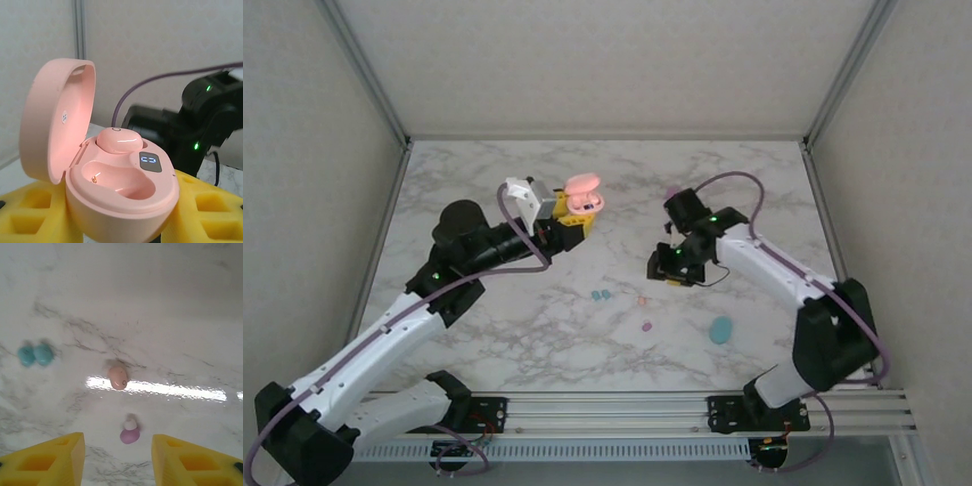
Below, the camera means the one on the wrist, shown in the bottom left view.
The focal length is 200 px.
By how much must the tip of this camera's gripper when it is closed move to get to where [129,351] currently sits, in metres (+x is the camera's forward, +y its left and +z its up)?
(0.084, -0.007, 0.048)

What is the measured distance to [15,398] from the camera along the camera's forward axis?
0.25 m

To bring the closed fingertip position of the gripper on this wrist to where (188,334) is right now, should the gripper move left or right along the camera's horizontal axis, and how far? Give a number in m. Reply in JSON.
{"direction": "right", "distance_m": 0.053}

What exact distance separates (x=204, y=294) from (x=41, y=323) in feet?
0.50

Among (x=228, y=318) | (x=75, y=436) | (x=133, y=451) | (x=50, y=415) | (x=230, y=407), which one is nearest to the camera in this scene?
(x=75, y=436)

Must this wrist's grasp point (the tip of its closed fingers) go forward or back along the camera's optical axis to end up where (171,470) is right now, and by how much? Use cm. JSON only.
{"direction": "back", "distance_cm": 3.2}

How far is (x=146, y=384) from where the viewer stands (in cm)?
18.3

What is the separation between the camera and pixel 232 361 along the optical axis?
0.15 meters

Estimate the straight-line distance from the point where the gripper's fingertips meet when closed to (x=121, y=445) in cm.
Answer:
13.8

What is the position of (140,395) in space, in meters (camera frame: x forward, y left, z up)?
(0.190, -0.018, -0.030)

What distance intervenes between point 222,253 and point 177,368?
88 mm

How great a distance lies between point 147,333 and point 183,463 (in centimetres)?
11.4

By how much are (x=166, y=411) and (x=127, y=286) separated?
0.12m

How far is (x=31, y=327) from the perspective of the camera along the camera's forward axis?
20.5 cm

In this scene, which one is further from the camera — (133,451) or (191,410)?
(133,451)

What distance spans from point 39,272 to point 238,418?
0.22 meters

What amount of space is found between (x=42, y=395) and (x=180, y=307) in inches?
7.14

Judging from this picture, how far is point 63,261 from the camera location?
0.17 meters

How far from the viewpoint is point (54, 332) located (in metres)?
0.20

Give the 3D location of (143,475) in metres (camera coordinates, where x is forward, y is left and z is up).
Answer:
(0.225, -0.025, -0.127)

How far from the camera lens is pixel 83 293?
0.565ft

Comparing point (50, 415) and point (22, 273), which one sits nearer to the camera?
point (22, 273)

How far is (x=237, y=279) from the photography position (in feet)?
0.43

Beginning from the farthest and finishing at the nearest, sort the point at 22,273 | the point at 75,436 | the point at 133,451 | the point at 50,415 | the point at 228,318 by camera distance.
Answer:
the point at 50,415 → the point at 133,451 → the point at 22,273 → the point at 228,318 → the point at 75,436

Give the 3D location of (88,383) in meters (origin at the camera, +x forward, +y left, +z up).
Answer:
(0.206, 0.035, -0.020)

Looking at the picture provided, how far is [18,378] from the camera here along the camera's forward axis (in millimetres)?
238

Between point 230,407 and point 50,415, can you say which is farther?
point 50,415
